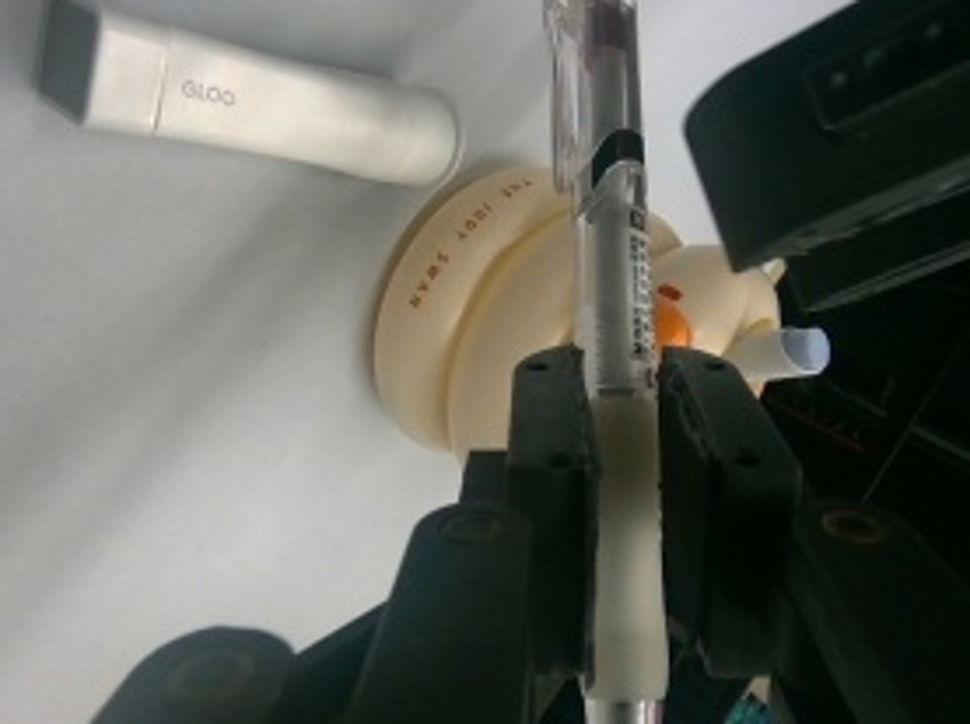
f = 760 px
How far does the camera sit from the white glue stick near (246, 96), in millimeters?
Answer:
Roughly 146 mm.
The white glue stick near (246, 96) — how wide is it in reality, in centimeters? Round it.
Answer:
Roughly 2 cm.
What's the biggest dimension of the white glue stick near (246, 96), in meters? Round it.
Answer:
Roughly 0.09 m.
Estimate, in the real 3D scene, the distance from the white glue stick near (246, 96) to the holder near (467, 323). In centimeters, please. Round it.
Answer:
Roughly 8 cm.
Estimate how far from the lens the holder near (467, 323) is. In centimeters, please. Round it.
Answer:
Roughly 21 cm.
